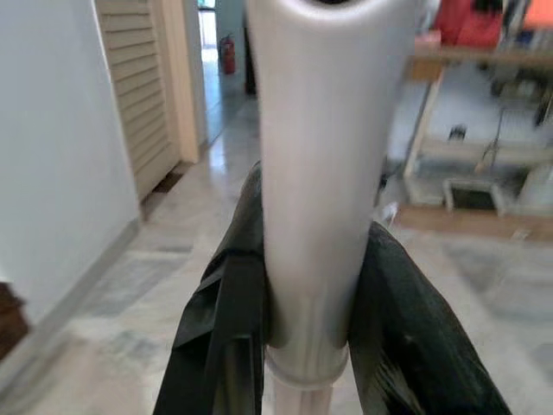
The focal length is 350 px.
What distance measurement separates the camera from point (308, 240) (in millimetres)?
63

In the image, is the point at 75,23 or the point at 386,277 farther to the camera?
the point at 75,23

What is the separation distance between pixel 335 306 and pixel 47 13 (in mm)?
1125

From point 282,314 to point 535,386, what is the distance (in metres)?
1.156

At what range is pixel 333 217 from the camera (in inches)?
2.40

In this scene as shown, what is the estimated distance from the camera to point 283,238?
0.065 meters

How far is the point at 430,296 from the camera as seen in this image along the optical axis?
0.205 ft

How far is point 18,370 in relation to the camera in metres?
0.882

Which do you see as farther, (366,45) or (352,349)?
(352,349)

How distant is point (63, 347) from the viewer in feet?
3.170

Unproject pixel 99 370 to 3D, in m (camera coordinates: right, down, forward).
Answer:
(-0.476, 0.432, 0.916)

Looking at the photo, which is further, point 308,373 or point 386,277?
point 308,373

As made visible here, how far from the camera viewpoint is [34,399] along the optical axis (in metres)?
0.855

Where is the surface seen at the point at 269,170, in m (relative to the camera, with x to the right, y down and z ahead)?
(-0.002, -0.006, 0.062)

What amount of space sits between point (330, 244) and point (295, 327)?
0.025 m

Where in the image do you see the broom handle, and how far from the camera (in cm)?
(315,172), 5.8 cm

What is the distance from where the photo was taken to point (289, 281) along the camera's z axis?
70mm

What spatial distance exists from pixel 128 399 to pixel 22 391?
26.6 cm
